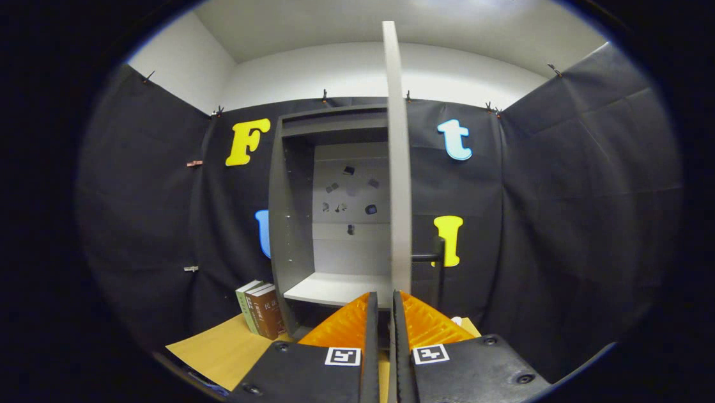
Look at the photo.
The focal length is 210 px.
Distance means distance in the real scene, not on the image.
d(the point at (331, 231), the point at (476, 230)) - 78.8 centimetres.
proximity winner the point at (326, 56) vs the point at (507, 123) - The point at (507, 123).
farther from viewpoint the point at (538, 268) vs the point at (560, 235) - The point at (538, 268).
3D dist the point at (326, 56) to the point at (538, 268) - 206.1 centimetres.
